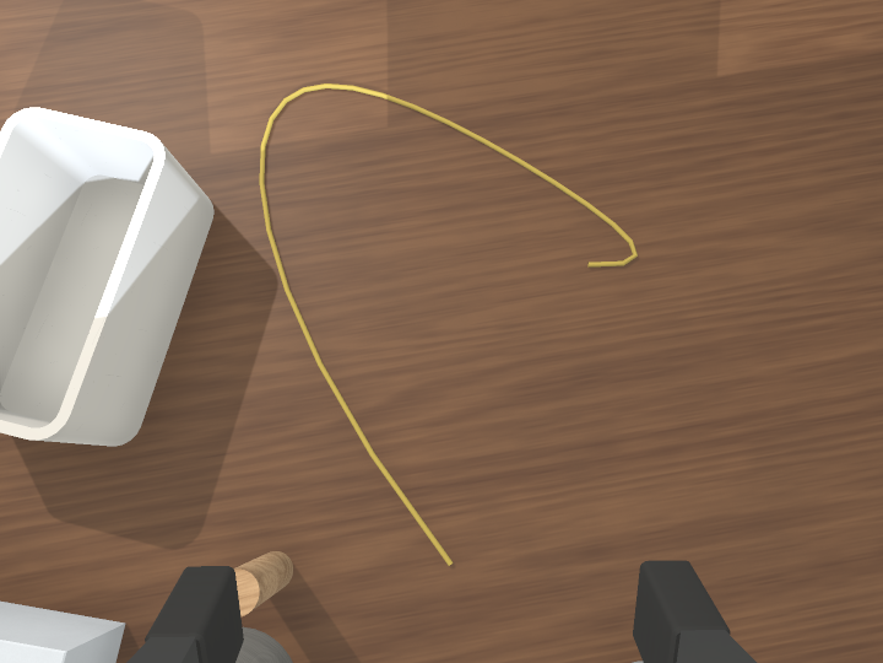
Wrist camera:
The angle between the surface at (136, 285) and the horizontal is 90°.
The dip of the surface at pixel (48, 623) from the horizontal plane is 90°.
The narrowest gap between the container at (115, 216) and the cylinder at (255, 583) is 116 mm.
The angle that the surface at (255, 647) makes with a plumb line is 0°.
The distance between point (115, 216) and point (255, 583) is 275 mm.
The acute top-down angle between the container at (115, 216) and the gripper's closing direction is 76°.
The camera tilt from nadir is 13°.
